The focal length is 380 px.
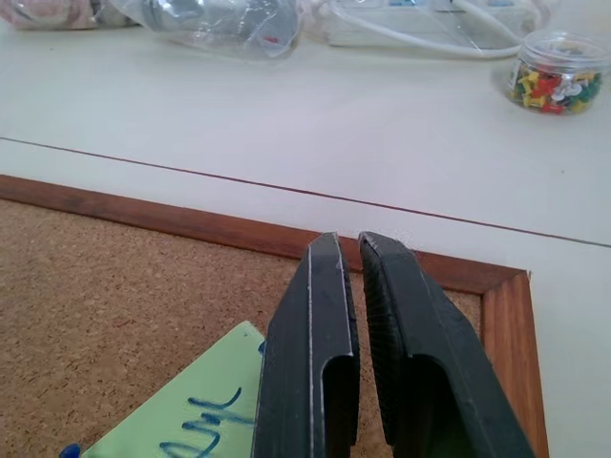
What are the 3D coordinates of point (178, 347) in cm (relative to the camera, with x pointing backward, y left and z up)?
(-14.6, 4.8, -4.7)

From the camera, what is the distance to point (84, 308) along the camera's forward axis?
161 millimetres

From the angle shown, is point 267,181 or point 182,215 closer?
point 182,215

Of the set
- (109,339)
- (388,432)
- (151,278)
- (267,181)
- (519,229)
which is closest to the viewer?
(388,432)

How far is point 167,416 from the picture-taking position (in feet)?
0.417

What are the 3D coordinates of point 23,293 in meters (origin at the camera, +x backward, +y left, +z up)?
(-0.168, 0.127, -0.030)

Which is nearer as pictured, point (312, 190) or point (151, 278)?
point (151, 278)

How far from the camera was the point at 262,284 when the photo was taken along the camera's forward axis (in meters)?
0.166

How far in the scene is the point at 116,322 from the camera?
0.155m

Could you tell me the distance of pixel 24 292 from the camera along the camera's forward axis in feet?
0.553

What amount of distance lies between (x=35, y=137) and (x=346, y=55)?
0.896ft

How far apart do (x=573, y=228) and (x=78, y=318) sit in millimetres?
240

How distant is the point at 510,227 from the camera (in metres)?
0.194

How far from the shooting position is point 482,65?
1.092 ft

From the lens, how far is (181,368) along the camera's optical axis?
5.51 inches

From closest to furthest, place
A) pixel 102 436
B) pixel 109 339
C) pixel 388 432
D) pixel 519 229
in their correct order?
pixel 388 432 → pixel 102 436 → pixel 109 339 → pixel 519 229

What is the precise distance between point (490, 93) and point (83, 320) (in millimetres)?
313

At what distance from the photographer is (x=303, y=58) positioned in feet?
1.179

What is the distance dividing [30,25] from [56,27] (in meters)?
0.035

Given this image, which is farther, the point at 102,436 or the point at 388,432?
the point at 102,436

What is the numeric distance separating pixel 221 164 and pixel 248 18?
20.5cm

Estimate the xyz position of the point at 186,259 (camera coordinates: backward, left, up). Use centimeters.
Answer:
(-17.9, 5.5, -1.5)

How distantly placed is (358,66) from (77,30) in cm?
36.0
